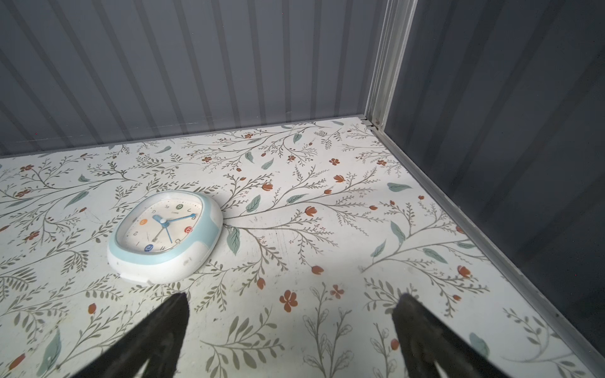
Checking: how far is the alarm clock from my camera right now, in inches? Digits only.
8.3

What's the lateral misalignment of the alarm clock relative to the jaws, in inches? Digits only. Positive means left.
5.0

